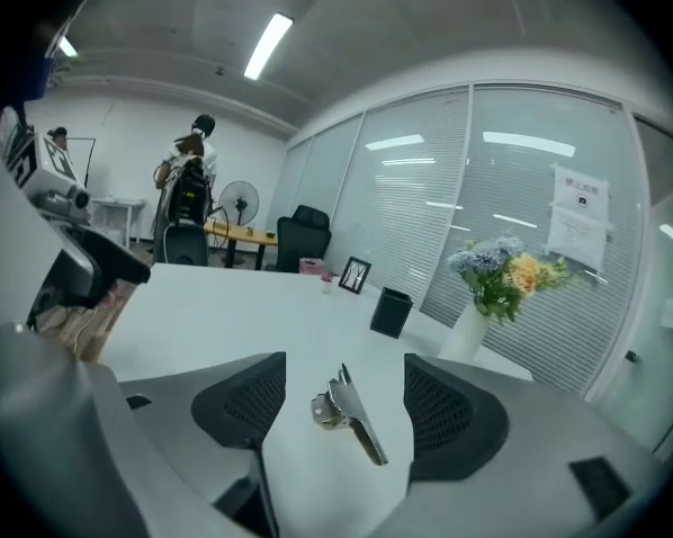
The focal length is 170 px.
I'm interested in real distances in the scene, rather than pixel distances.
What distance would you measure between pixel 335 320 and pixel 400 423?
31.0 cm

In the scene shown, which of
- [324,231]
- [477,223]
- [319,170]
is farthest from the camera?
[319,170]

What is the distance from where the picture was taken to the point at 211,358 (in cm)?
21.6

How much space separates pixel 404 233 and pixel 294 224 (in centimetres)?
90.1

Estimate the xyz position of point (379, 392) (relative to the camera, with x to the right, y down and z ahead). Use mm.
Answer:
(75, 215, 253)

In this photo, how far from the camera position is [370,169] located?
1.346 m

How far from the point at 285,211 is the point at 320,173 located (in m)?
0.953

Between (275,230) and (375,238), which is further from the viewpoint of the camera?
(275,230)

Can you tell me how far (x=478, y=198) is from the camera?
0.735 m

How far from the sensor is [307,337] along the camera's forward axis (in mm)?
361

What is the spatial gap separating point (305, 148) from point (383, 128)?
1.608m

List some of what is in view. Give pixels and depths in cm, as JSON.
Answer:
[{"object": "clip", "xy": [348, 414], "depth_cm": 17.2}]

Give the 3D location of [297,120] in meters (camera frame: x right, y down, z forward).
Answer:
(-0.808, -3.038, 2.824)

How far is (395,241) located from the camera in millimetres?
1130

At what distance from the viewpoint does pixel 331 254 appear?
1645mm

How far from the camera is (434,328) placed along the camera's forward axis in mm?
600

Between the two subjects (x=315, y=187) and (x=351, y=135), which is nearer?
(x=351, y=135)

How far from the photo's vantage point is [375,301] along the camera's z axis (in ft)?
2.455
